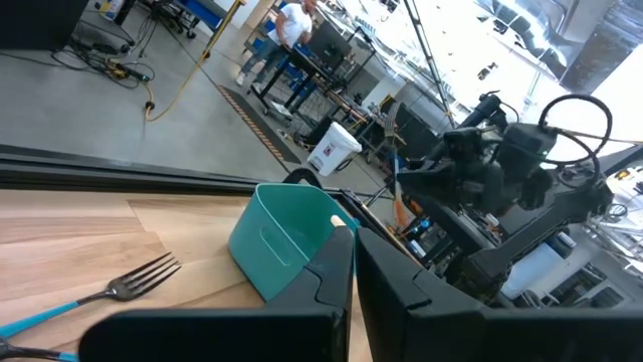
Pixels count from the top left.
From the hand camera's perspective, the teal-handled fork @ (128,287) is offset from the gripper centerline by 10.6 centimeters down.
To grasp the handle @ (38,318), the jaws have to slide left.
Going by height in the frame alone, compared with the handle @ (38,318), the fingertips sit higher.
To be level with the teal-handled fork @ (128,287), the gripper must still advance 11.2 centimeters.
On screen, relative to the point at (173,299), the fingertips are higher.
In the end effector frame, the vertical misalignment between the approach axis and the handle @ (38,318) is 8.8 centimeters down.
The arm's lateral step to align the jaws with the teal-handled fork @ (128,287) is 16.3 centimeters to the left.
